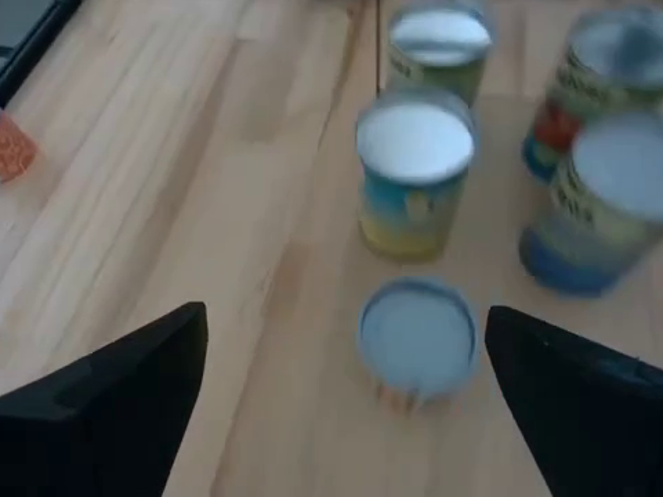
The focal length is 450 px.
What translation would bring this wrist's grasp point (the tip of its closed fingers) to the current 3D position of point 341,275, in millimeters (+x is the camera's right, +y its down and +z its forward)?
(2, 2, 259)

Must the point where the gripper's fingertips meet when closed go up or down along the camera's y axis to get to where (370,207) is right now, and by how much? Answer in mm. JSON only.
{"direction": "up", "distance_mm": 46}

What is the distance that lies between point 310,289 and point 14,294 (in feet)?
0.88

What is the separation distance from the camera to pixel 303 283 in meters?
0.37

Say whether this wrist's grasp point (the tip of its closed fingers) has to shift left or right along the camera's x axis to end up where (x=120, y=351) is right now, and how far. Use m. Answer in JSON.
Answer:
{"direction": "left", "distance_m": 0.043}

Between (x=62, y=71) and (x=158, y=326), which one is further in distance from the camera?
(x=62, y=71)

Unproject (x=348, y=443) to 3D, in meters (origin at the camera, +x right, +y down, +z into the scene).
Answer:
(0.011, 0.132, 0.300)

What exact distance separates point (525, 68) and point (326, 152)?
22.6cm

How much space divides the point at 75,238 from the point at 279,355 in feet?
0.77

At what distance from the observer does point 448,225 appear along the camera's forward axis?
297 millimetres

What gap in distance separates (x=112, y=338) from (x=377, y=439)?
0.23 metres

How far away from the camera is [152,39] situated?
0.56m

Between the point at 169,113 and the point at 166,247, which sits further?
the point at 169,113

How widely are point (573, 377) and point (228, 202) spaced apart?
0.37m

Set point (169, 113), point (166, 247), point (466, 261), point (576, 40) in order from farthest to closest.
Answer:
point (169, 113) → point (166, 247) → point (466, 261) → point (576, 40)

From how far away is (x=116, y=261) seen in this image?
397 millimetres

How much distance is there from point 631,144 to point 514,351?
199 mm

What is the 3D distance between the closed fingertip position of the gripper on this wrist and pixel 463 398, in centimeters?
19.7

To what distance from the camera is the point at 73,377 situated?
0.07m

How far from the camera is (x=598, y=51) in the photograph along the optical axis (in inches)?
10.43

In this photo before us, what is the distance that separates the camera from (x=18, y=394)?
0.199 feet

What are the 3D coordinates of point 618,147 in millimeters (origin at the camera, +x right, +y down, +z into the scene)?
(150, -53, 237)

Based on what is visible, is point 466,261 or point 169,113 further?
point 169,113

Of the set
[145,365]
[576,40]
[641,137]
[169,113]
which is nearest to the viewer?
[145,365]

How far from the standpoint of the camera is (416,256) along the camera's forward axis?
316 mm

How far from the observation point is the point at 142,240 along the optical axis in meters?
0.41

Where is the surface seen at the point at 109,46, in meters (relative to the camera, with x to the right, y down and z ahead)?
(-0.284, -0.258, 0.561)
